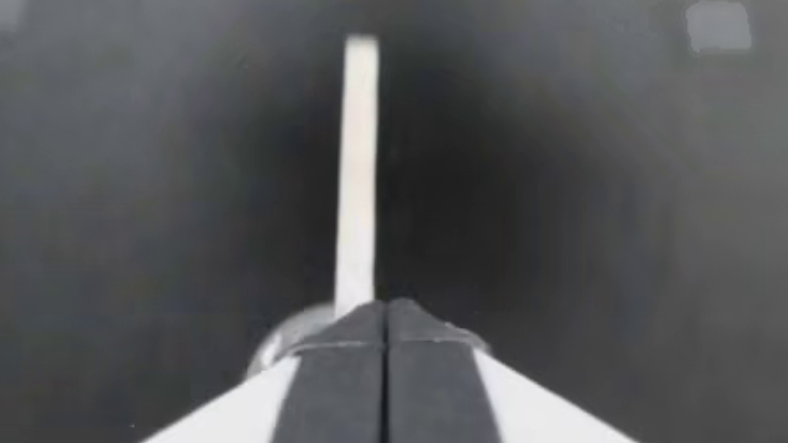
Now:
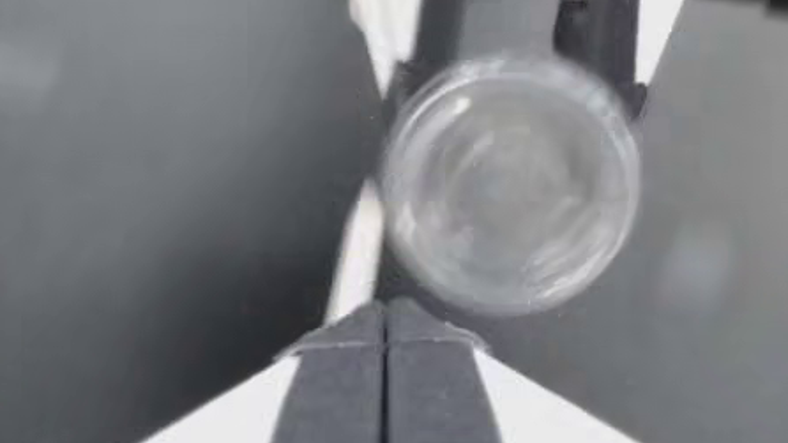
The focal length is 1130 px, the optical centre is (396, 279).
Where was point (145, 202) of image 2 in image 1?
[137, 97]
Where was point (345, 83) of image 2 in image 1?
out of view
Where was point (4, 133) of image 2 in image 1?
out of view
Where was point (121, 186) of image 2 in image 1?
[109, 87]
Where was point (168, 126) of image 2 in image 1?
[144, 13]
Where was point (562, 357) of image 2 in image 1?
[585, 161]
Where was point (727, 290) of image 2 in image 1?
[754, 49]
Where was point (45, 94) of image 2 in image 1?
[17, 11]
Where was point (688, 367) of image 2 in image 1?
[720, 142]
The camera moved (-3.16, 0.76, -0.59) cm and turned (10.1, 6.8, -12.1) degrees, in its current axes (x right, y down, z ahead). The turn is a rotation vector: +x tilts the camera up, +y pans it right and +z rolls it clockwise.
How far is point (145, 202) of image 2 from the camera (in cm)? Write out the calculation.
Same point in image 1: (137, 97)
Lens distortion: small
Without the rotation = (137, 97) rotated by (-10.1, -6.8, 12.1) degrees = (22, 229)
Shift in x = 22 − 145 = -123 px
Pixels from centre = 22 − 396 = -374 px
Depth = (focal length × move right − pixels from centre × move ahead) ÷ shift = (1130 × (-3.16) − (-374) × (-0.59)) ÷ (-123) = (-3570.8 − 220.66) ÷ (-123) = -3791.46 ÷ (-123) = 30.8 cm
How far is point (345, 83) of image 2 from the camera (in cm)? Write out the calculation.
Same point in image 1: out of view, so can't triangulate
Depth by eye ≈ 35.1 cm
